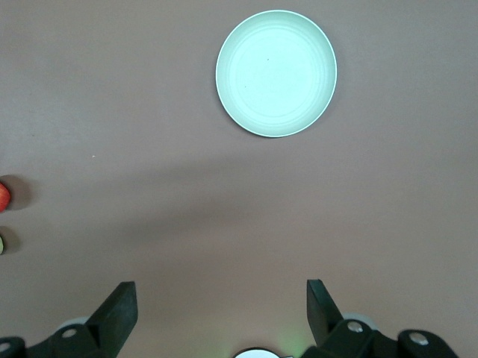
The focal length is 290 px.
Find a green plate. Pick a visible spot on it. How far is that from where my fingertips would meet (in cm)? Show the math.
Where the fingertips would meet: pixel (221, 285), depth ≈ 16.4 cm
Green plate: pixel (276, 72), depth ≈ 55.1 cm
Ahead = object depth − fingertip depth = 55.1 − 16.4 = 38.7 cm
Right of the fingertips ≈ 7.9 cm
Down from the fingertips ≈ -26.5 cm
Distance = √(ahead² + right² + down²) = √(38.7² + 7.9² + (-26.5)²) = 47.6 cm
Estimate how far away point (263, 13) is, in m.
0.522
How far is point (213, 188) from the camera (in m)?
0.604
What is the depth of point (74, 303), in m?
0.668
